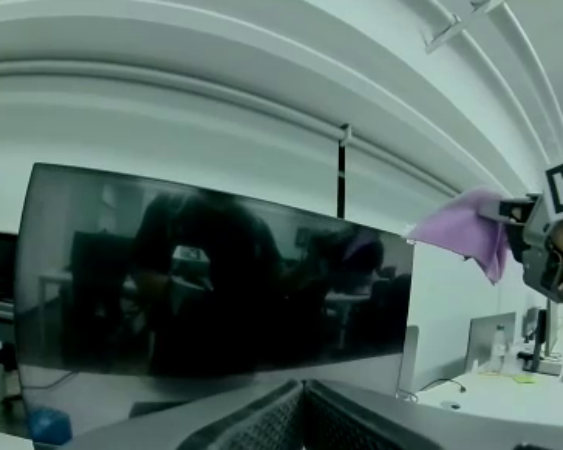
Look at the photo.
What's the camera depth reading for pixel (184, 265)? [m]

0.269 m

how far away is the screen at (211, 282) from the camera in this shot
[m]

0.278 m

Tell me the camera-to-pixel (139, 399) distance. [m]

0.216 m

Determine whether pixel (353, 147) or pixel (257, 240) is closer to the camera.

pixel (257, 240)

